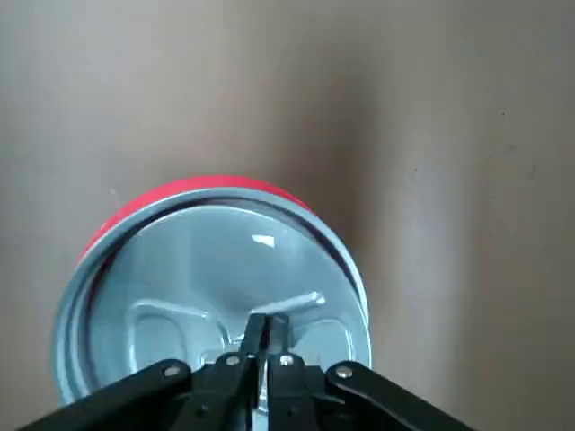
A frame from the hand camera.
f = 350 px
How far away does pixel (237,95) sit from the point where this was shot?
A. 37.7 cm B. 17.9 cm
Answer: A.
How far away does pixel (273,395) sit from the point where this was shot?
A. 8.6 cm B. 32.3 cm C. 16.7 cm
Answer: A.
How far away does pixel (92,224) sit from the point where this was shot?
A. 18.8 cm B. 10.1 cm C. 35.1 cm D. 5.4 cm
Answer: C.
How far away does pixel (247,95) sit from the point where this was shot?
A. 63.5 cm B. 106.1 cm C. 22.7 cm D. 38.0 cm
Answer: D.
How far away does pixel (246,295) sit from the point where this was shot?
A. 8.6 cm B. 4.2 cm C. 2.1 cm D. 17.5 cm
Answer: D.
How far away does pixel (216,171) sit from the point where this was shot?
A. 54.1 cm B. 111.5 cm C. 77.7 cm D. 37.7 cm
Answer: D.
